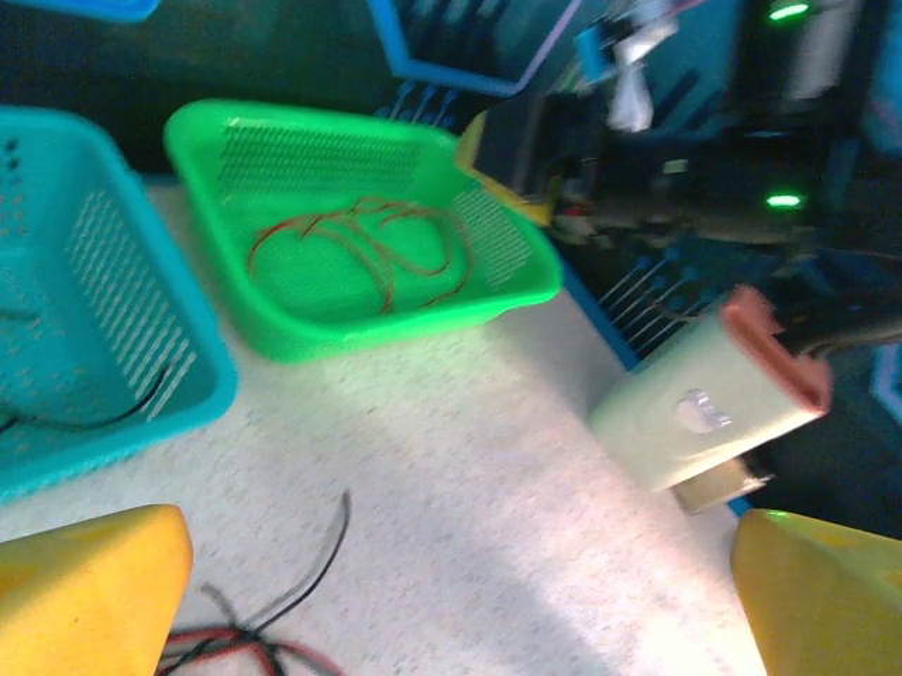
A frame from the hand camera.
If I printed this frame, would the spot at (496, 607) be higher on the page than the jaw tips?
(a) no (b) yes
a
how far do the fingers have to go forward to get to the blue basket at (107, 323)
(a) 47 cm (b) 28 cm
b
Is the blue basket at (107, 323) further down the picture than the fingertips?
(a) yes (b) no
b
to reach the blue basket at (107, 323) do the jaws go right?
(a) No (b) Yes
a
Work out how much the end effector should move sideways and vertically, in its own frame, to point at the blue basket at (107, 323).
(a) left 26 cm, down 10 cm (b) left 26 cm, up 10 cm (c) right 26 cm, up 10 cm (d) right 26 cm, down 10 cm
a
